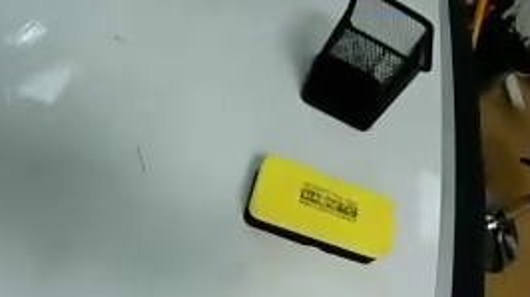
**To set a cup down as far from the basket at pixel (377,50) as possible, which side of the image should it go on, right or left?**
left

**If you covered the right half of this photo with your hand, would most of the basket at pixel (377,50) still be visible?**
no

